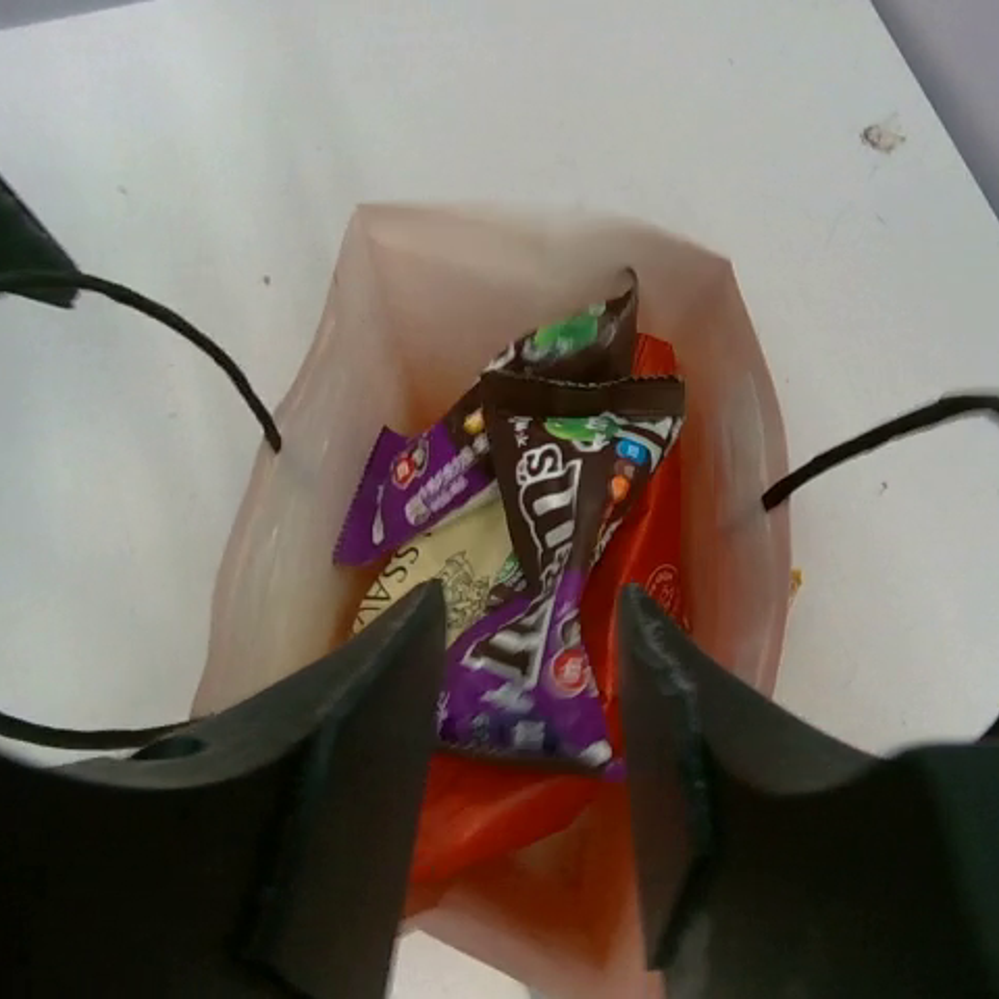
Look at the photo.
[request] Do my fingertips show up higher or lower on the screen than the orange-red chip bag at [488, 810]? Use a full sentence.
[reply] The fingertips are higher in the frame.
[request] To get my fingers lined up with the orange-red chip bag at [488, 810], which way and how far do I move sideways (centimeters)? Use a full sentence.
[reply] Relative to the jaws, the side-to-side position of the orange-red chip bag at [488, 810] is 1.3 centimeters left.
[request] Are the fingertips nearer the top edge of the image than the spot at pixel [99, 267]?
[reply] No.
